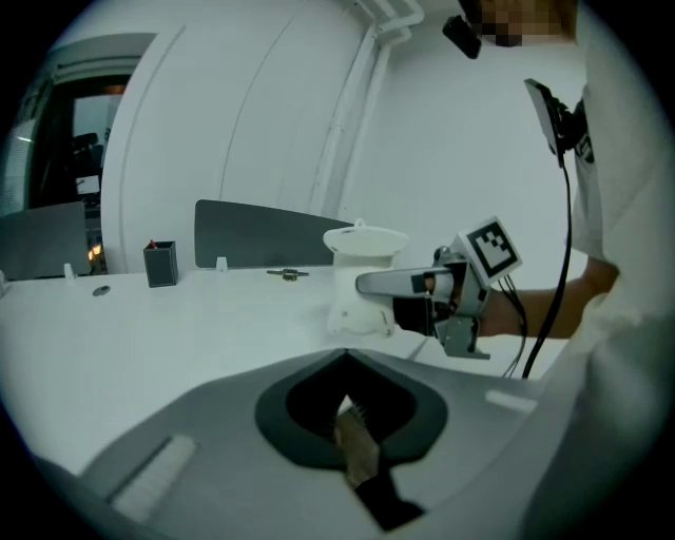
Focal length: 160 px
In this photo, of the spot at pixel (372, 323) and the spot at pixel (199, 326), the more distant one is the spot at pixel (199, 326).
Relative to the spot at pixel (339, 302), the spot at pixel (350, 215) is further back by 81.1 cm.
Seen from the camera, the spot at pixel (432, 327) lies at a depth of 19.1 cm.
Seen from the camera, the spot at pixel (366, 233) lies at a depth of 16.9 cm.
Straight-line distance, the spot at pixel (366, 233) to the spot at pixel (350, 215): 90.2 cm.
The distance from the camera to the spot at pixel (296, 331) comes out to 34.7 cm.
